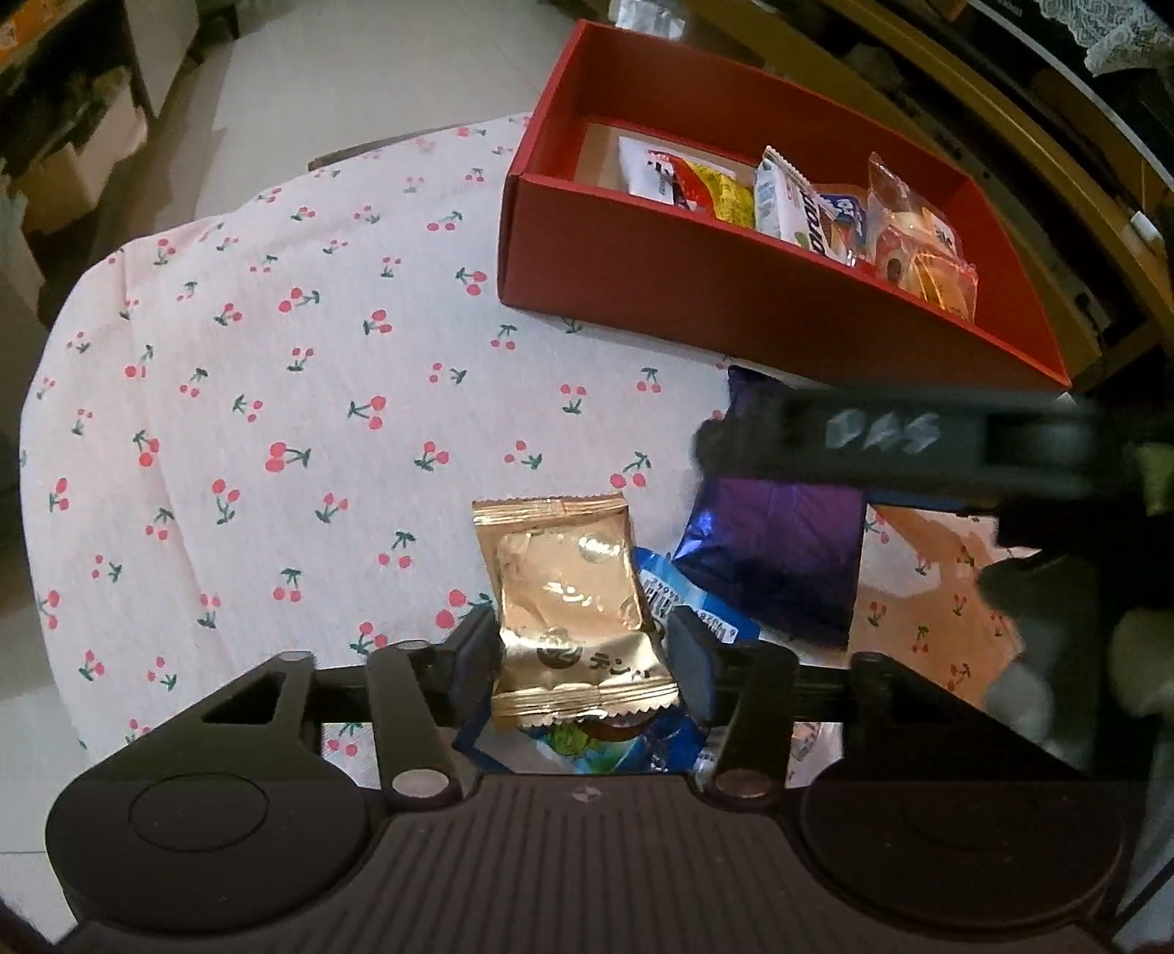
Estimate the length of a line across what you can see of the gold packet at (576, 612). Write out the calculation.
True size: about 6.5 cm
Edges: (565, 497), (586, 716)
Size in pixels = sqrt((586 - 565)^2 + (716 - 497)^2) = 220 px
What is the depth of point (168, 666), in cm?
14.0
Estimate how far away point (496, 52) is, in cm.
85.0
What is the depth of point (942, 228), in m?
0.256
